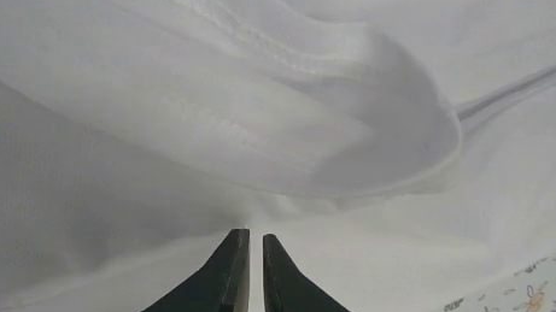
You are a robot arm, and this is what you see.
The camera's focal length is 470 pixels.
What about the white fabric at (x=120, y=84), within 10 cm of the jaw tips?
Yep

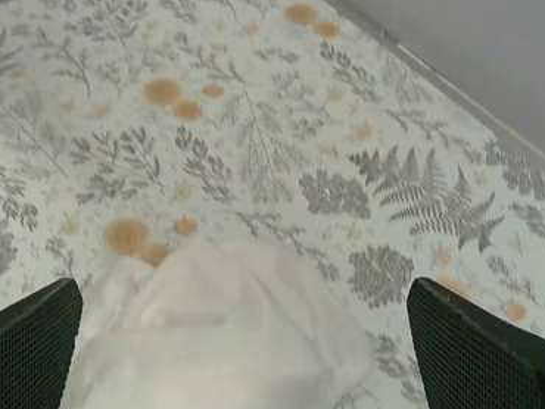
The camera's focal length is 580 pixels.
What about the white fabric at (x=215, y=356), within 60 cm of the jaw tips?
Yep

